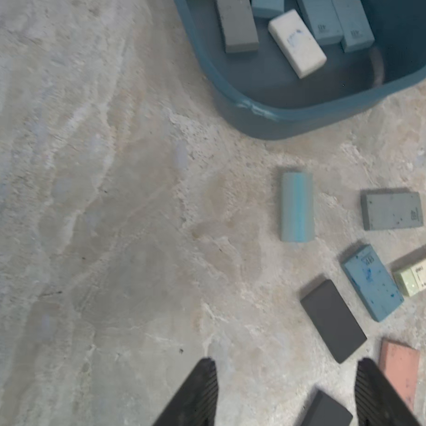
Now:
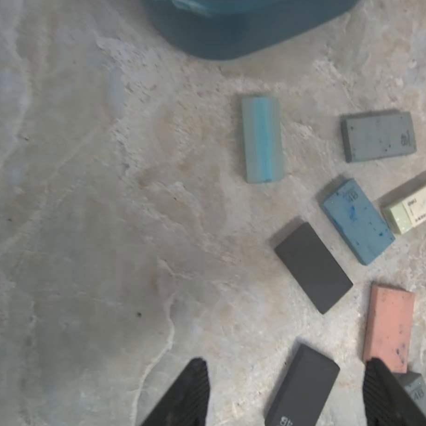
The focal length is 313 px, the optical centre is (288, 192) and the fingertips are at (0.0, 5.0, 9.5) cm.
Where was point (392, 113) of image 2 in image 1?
[404, 192]
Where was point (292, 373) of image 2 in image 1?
[310, 417]
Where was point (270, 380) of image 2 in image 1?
[290, 423]
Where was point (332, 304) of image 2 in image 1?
[347, 355]
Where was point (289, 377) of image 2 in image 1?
[307, 421]
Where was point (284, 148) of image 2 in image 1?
[313, 214]
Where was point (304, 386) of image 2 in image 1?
out of view
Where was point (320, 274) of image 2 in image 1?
[338, 326]
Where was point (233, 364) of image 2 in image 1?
[258, 404]
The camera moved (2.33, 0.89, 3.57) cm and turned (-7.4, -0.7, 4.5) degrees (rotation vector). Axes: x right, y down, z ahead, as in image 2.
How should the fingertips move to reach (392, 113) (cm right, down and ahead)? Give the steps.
Same point in image 1: (404, 192)
Lens distortion: small, but non-square pixels can throw off triangulation
Depth ≈ 19.6 cm
Right of the camera ≈ 6.6 cm
Down from the camera ≈ -4.6 cm
From the fingertips = (right, down, depth) − fingertips = (6.6, -4.6, 19.6) − (0.0, 5.0, 9.5) = (6.6, -9.6, 10.1) cm
Between the fingers? no
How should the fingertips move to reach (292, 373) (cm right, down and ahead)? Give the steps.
Same point in image 1: (310, 417)
Lens distortion: small
Corrected for the turn = (310, 417) rotated by (7.4, 0.7, -4.5) degrees = (327, 359)
Parallax in x = 327 − 292 = 35 px
Pixels from centre = 327 − 288 = 39 px
Depth = (focal length × move right − pixels from centre × move ahead) ÷ parallax = (313 × 2.33 − 39 × 3.57) ÷ 35 = (729.29 − 139.23) ÷ 35 = 590.06 ÷ 35 = 16.9 cm
Right of the camera ≈ 0.3 cm
Down from the camera ≈ 9.1 cm
From the fingertips = (right, down, depth) − fingertips = (0.3, 9.1, 16.9) − (0.0, 5.0, 9.5) = (0.3, 4.1, 7.4) cm
Between the fingers? no
